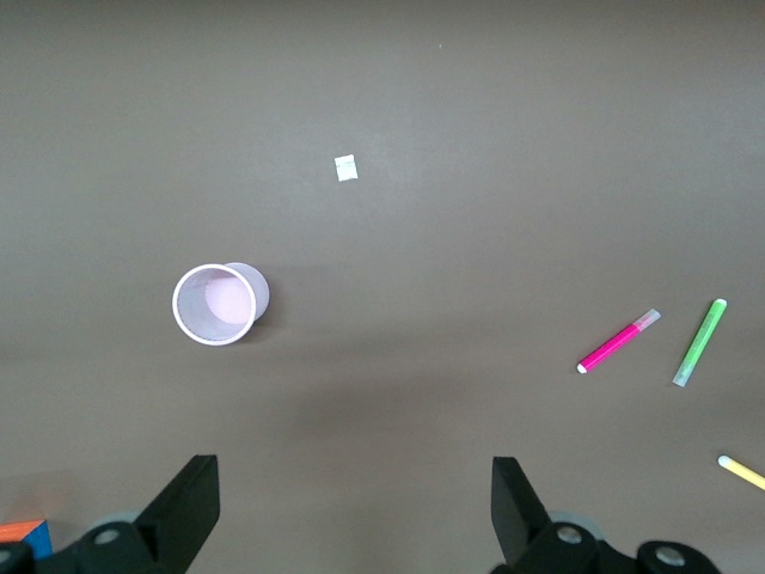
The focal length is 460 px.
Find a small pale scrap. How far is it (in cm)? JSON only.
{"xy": [347, 164], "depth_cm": 58.4}
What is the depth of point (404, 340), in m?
0.62
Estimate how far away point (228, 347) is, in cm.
60.6
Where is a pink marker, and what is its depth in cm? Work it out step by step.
Pixel: (612, 346)
Endpoints: (578, 371), (656, 311)
Apparent size = sqrt((656 - 578)**2 + (371 - 311)**2) = 98 px
True size ~ 13.5 cm
Distance = focal length * true size / apparent size = 460 * 13.5 / 98 = 63.4 cm
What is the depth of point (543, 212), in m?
0.61
